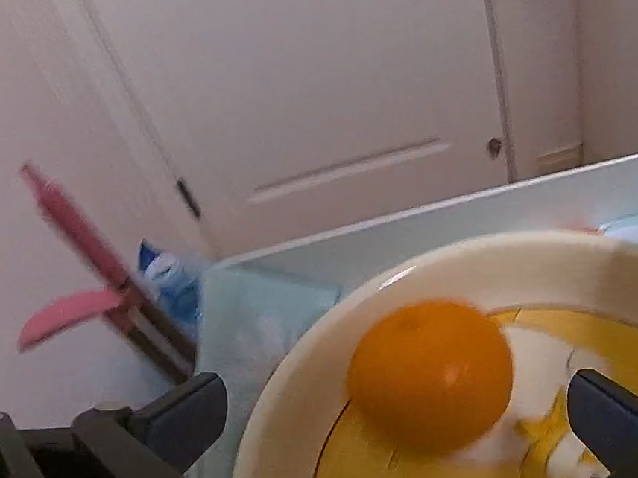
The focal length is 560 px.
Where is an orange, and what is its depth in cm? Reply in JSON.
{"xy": [431, 372], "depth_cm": 17.6}
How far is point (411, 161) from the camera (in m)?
1.297
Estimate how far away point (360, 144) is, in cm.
123.9
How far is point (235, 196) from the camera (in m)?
1.281
